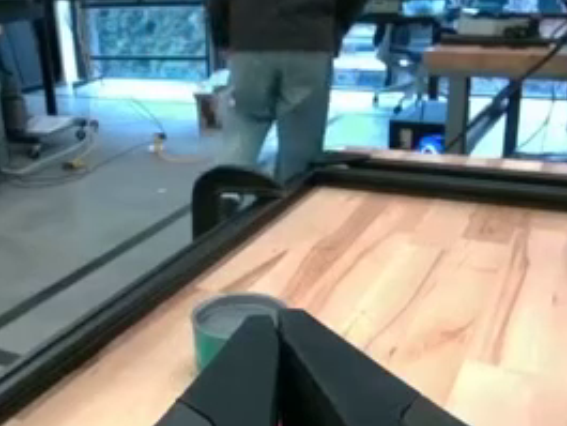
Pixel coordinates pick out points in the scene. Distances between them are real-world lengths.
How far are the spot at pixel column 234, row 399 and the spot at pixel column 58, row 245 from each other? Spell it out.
Three hundred seven centimetres
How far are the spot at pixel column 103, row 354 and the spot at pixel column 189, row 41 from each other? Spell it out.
Five hundred nineteen centimetres
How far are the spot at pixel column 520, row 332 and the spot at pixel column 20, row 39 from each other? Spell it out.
Four hundred eighty centimetres
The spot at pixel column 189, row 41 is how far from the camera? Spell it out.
Five hundred forty-one centimetres
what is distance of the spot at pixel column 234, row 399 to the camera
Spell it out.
Seven centimetres
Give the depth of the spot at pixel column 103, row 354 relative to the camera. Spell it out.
Forty-seven centimetres
